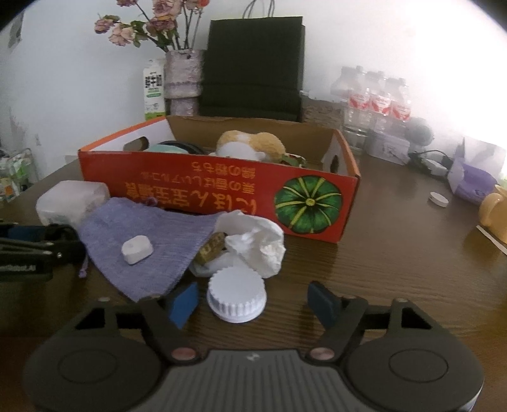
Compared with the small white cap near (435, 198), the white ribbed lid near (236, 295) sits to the left in the photo.
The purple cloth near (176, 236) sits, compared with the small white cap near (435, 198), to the left in the photo.
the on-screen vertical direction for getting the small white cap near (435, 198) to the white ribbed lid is down
